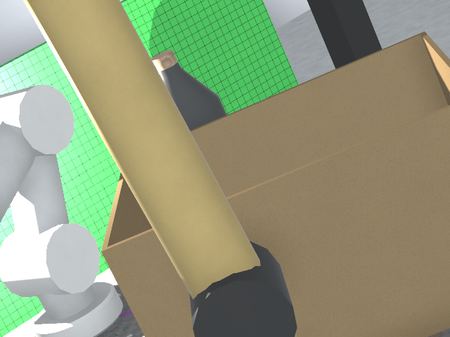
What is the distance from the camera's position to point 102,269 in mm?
1722

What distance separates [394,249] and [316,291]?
0.089 m

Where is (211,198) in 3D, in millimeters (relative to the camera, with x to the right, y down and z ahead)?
(-12, 26, 989)

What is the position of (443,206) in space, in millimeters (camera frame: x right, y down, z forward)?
(215, 38, 1101)

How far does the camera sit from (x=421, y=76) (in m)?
1.361

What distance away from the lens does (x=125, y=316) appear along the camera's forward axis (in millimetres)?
1527

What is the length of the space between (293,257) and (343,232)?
55 mm

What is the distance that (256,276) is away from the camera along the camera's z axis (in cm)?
99.6

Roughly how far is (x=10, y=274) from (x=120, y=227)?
36.3cm

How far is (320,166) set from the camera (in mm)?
1086

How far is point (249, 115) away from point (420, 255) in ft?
1.118

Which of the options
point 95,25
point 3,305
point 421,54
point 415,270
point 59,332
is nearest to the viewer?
point 95,25

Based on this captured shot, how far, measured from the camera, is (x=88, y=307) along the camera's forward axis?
151.5cm

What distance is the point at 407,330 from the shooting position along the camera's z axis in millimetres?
1143

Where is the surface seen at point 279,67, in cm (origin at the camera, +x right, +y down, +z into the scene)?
(9.0, -16.8, 185.2)

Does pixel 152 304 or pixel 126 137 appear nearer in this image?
pixel 126 137

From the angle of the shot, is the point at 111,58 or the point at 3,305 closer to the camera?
the point at 111,58

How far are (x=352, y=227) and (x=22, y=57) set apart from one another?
712mm

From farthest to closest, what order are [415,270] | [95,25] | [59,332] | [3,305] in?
[3,305] → [59,332] → [415,270] → [95,25]

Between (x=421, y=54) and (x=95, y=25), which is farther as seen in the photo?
(x=421, y=54)

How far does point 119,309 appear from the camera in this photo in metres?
1.535

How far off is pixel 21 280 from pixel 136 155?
59.3 centimetres

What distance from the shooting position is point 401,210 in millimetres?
1101
